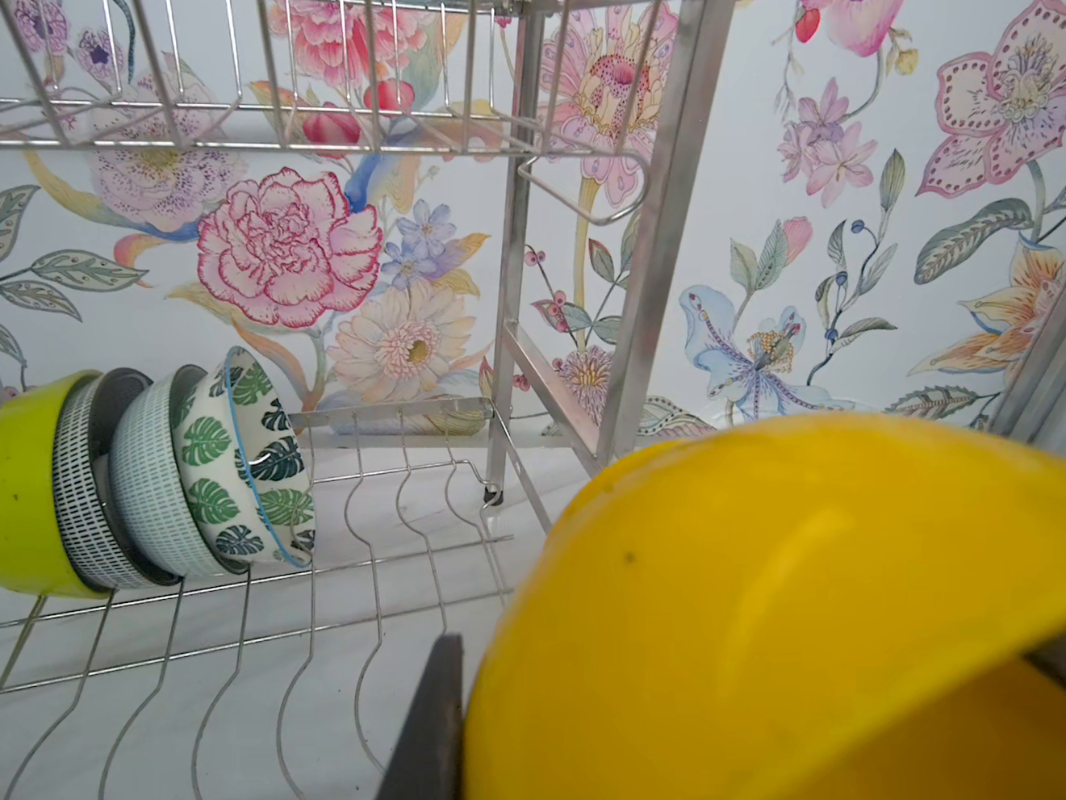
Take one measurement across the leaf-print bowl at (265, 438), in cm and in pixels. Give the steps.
Real size: about 12.4 cm
Opposite edges: (231, 349), (310, 561)
Size in pixels = sqrt((310 - 231)^2 + (561 - 349)^2) = 226 px
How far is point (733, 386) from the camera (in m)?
0.58
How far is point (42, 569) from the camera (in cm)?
24.7
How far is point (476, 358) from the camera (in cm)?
53.6
